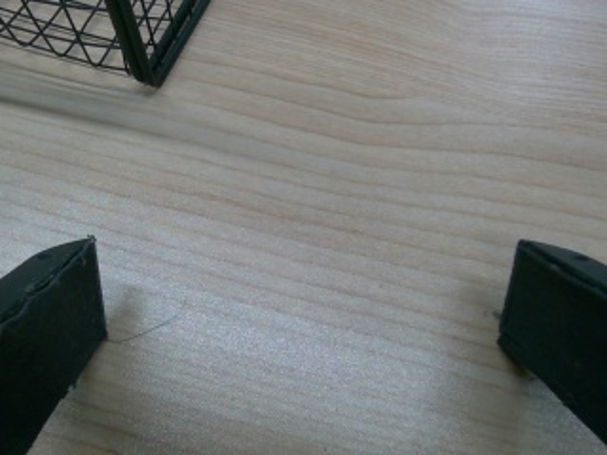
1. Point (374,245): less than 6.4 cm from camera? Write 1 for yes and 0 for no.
0
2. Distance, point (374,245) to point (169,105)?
7.5 cm
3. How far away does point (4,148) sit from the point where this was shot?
11.2 cm
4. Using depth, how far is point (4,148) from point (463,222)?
13.1 cm
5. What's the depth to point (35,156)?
11.2 cm
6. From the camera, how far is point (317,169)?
11.7 cm
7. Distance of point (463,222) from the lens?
11.3 cm
